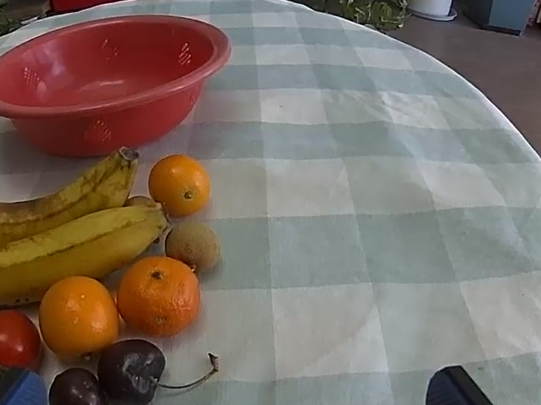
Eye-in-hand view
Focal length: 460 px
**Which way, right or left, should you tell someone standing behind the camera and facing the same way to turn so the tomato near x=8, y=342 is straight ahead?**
left

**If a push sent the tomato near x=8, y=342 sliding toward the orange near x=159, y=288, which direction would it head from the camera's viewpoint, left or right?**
right

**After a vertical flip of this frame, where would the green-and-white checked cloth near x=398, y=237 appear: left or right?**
right

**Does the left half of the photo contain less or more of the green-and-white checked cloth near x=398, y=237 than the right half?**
less

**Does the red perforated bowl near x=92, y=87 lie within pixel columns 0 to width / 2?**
yes

